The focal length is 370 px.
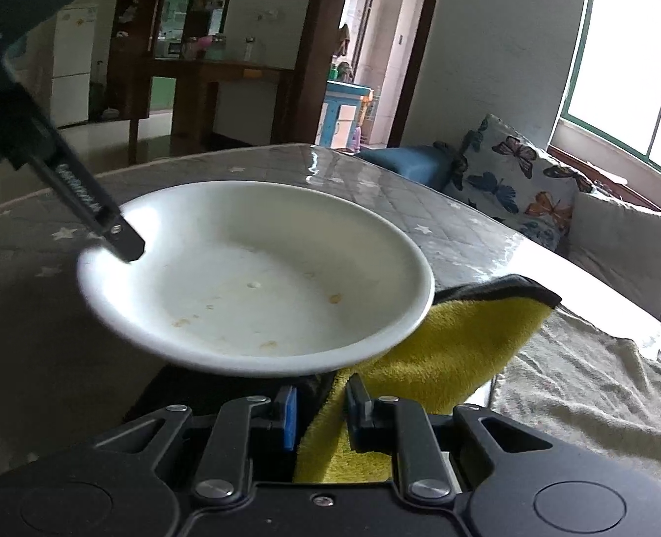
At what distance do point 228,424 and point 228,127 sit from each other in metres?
2.860

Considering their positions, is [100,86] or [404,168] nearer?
[404,168]

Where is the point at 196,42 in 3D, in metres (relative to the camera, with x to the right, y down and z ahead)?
(-0.920, -1.601, 2.102)

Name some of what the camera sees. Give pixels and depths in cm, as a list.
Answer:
- grey towel [592,398]: 22.3 cm
- bowl [253,280]: 25.4 cm
- yellow cloth [450,349]: 18.6 cm

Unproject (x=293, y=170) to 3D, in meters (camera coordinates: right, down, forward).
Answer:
(-0.052, -0.140, 0.508)

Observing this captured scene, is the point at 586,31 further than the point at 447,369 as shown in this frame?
Yes

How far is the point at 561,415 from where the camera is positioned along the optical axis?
0.202 meters

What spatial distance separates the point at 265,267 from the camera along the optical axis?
0.890 feet

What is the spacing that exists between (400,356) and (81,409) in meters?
0.165

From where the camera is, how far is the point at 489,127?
4.798 feet

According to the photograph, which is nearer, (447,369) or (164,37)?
(447,369)

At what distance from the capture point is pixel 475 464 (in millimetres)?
66

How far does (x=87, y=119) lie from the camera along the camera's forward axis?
122.94 inches

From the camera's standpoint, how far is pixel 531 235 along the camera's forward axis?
1.408 m

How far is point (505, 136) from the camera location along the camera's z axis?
1421 millimetres

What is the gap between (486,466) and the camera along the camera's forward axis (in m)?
0.061

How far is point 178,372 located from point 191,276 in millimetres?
83

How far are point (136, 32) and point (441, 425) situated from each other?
4.460 metres
